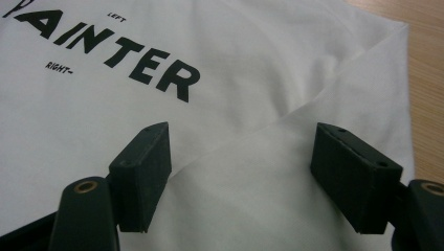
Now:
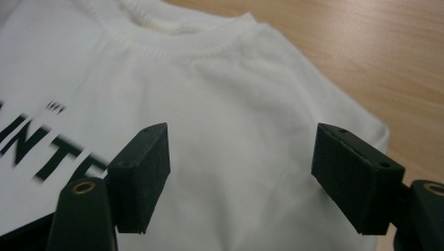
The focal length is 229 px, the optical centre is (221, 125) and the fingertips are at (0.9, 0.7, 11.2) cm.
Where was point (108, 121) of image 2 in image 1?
[165, 28]
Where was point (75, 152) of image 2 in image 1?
[137, 49]
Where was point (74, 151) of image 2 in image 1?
[136, 48]
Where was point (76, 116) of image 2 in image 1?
[136, 25]
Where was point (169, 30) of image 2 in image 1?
out of view
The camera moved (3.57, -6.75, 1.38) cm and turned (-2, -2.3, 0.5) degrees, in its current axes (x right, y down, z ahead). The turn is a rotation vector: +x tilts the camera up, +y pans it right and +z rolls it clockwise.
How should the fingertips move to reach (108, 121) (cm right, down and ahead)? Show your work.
In image 1: (165, 28)
Lens distortion: small
Without the rotation = (165, 28) rotated by (2, 2.3, -0.5) degrees = (173, 20)
Disparity in y = 20 - 121 = -101 px
Pixels from centre = 20 - 125 = -105 px
Depth = (focal length × move down - pixels from centre × move ahead) / disparity = (229 × (-6.75) - (-105) × 1.38) / (-101) = (-1545.75 - (-144.9)) / (-101) = -1400.85 / (-101) = 13.9 cm
Right of the camera = (x - centre x) × depth / focal length = (108 - 221) × 13.9 / 229 = -6.9 cm
Down from the camera = (y - centre y) × depth / focal length = (121 - 125) × 13.9 / 229 = -0.2 cm
From the fingertips = (right, down, depth) - fingertips = (-6.9, -0.2, 13.9) - (0.9, 0.7, 11.2) = (-7.8, -0.9, 2.7) cm
If I closed now, would that point be between the fingertips? no
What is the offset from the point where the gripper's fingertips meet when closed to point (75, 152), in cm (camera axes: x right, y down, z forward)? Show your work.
In image 1: (137, 49)
Lens distortion: small
Without the rotation = (137, 49) rotated by (2, 2.3, -0.5) degrees = (146, 42)
Disparity in y = 42 - 152 = -110 px
Pixels from centre = 42 - 125 = -83 px
Depth = (focal length × move down - pixels from centre × move ahead) / disparity = (229 × (-6.75) - (-83) × 1.38) / (-110) = (-1545.75 - (-114.54)) / (-110) = -1431.21 / (-110) = 13.0 cm
Right of the camera = (x - centre x) × depth / focal length = (75 - 221) × 13.0 / 229 = -8.3 cm
Down from the camera = (y - centre y) × depth / focal length = (152 - 125) × 13.0 / 229 = 1.5 cm
From the fingertips = (right, down, depth) - fingertips = (-8.3, 1.5, 13.0) - (0.9, 0.7, 11.2) = (-9.2, 0.8, 1.8) cm
If I closed now, would that point be between the fingertips? no
